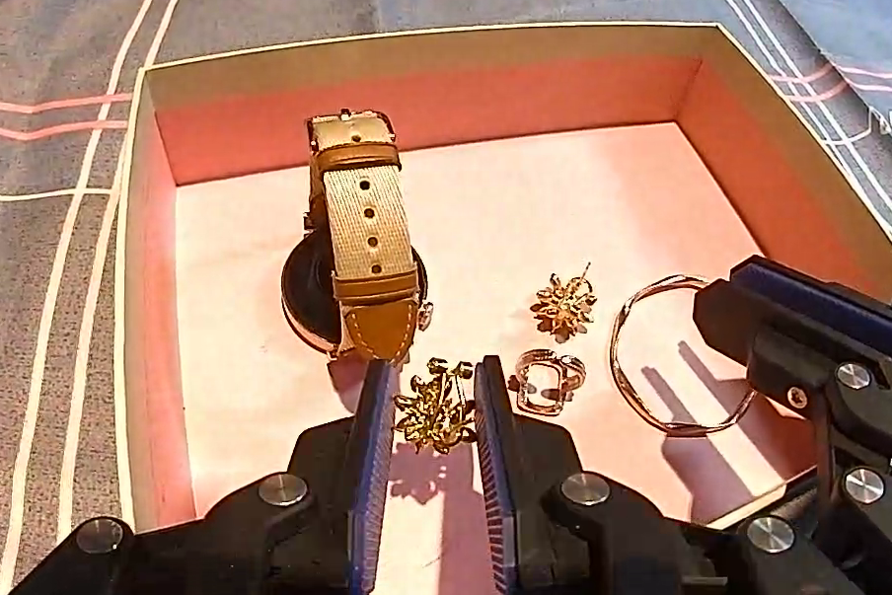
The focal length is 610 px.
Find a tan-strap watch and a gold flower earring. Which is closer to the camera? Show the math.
Tan-strap watch: at (360, 237), depth ≈ 12.3 cm
Gold flower earring: at (562, 306), depth ≈ 16.8 cm
Depths: 12.3 < 16.8
Closer: tan-strap watch
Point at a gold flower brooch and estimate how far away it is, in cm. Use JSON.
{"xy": [434, 407], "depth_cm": 12.5}
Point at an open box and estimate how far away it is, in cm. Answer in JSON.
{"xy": [429, 41], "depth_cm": 17.4}
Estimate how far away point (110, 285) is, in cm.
16.0
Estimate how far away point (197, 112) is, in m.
0.168
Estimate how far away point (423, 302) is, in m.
0.166
